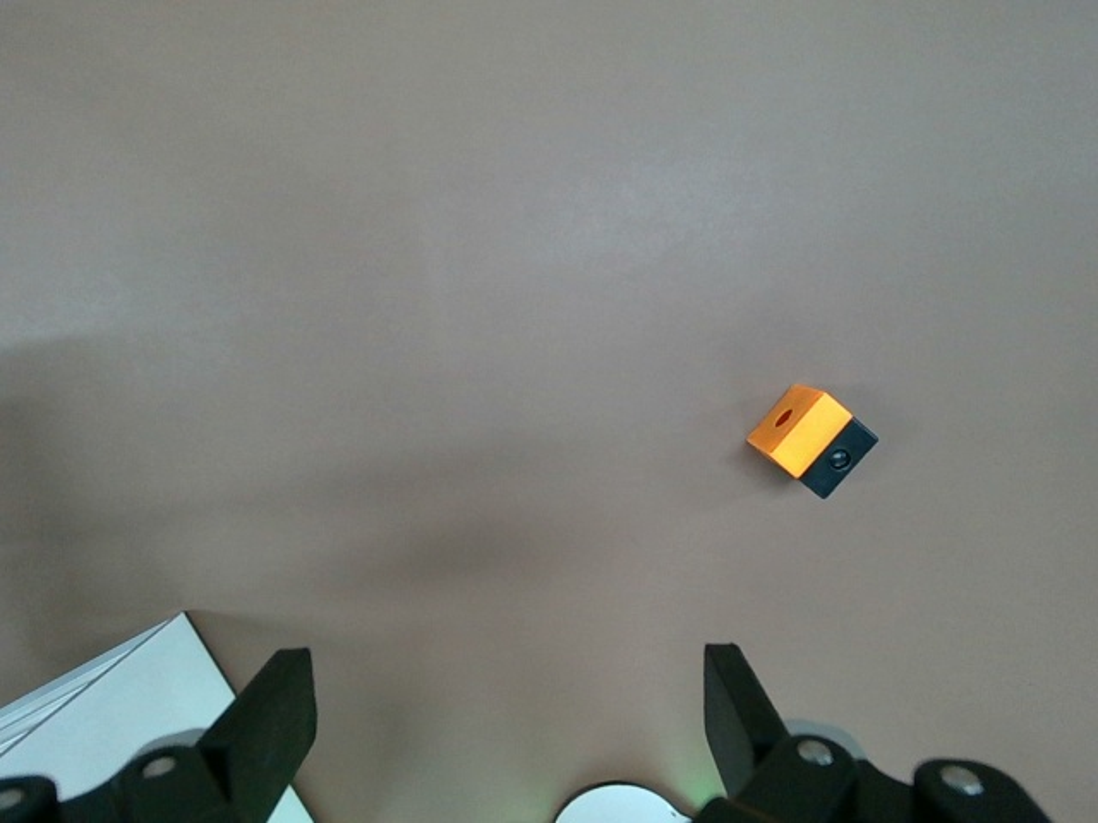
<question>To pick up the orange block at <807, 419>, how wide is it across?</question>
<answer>7.2 centimeters</answer>
